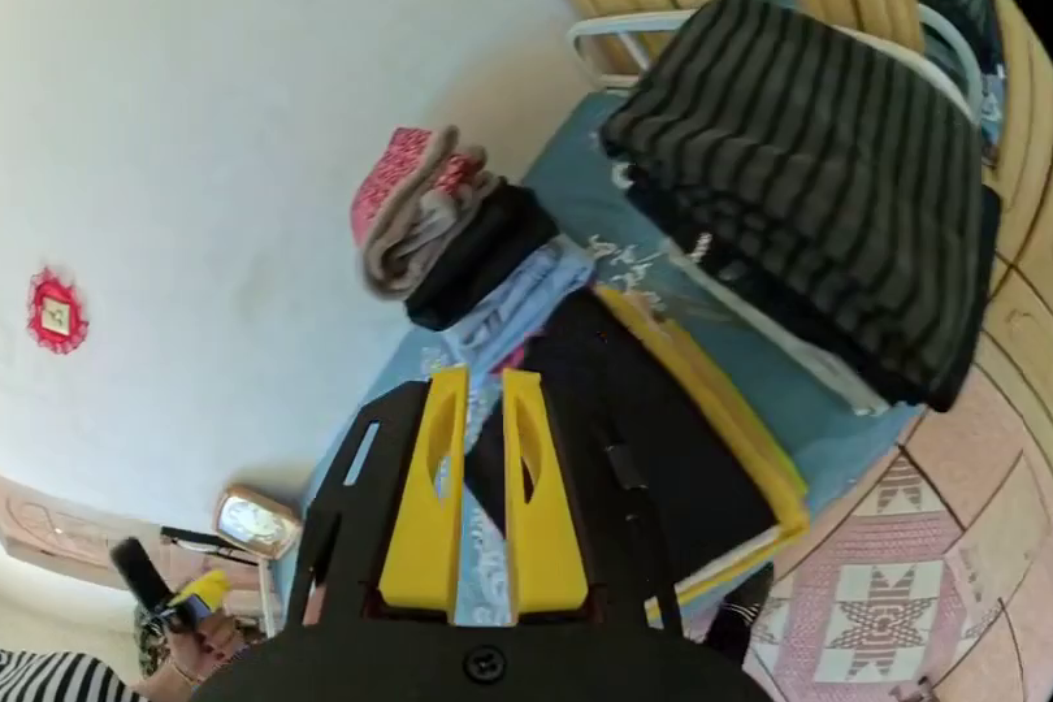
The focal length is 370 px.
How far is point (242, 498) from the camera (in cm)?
113.0
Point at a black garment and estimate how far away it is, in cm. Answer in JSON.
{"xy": [567, 354], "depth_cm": 41.3}
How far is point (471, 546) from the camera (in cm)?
70.2
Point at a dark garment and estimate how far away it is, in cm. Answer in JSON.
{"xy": [510, 224], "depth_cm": 48.1}
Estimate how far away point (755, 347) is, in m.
0.40
